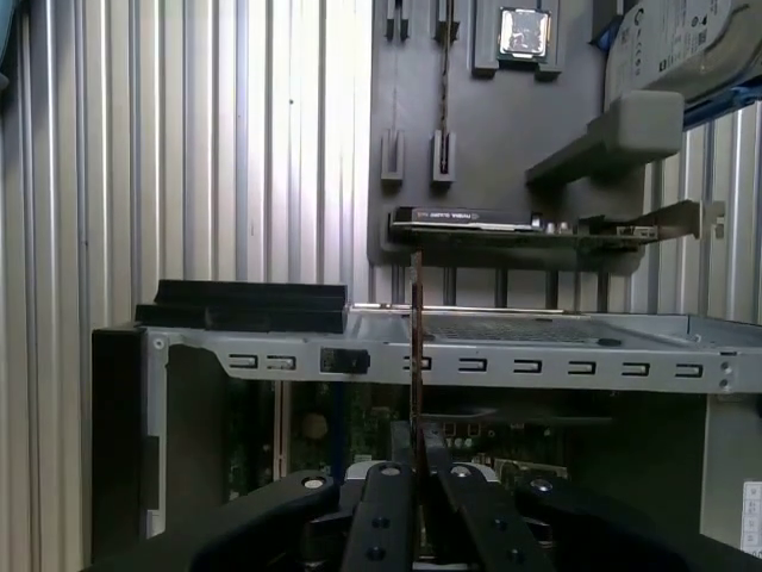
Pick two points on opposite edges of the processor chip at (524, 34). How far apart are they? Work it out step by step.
Actual size ≈ 3.4 cm
Edge pixels: (501, 33), (548, 36)
Apparent size = √((548 - 501)² + (36 - 33)²) = 47 px
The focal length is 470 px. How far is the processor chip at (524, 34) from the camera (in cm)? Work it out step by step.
Depth = focal length · actual size / apparent size = 470 · 3.4 / 47 = 34.0 cm
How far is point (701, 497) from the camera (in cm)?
20.8
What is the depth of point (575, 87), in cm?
34.1
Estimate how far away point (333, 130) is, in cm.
34.8
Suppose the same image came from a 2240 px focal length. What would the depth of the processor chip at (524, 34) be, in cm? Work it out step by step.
Depth = focal length · actual size / apparent size = 2240 · 3.4 / 47 = 162.0 cm
